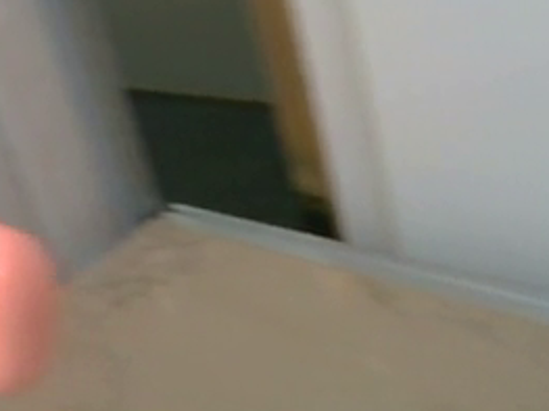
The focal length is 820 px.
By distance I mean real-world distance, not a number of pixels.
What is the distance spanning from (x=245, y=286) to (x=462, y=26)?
30.6 cm

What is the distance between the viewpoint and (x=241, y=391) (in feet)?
2.201

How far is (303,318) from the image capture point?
73.9cm

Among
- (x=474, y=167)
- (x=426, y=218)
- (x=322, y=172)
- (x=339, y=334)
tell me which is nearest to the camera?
(x=339, y=334)

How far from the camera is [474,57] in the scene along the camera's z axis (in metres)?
0.705

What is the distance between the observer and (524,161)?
729 mm

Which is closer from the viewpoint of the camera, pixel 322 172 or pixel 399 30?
pixel 399 30

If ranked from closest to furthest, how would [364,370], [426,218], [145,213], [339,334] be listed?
[364,370] → [339,334] → [426,218] → [145,213]

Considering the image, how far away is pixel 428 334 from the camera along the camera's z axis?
2.242 ft

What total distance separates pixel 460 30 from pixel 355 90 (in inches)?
5.27

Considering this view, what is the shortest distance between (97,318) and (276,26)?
34.3 centimetres

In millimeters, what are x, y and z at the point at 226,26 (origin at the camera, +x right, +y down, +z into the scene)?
(-182, -663, 3028)

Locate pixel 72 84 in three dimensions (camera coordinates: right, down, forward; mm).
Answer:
(-232, -139, 915)

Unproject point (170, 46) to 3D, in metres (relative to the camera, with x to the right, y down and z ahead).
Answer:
(-0.427, -0.645, 3.300)

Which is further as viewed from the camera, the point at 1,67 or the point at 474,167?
the point at 1,67

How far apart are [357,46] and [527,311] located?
0.915 feet

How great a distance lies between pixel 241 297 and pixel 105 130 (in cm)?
29.0

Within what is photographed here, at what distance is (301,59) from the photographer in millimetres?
824

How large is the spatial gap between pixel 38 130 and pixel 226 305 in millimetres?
307

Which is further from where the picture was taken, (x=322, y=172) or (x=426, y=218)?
(x=322, y=172)

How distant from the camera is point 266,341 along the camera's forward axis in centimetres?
72.1

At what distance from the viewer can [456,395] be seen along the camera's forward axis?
62.1 centimetres

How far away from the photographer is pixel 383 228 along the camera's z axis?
0.887 metres
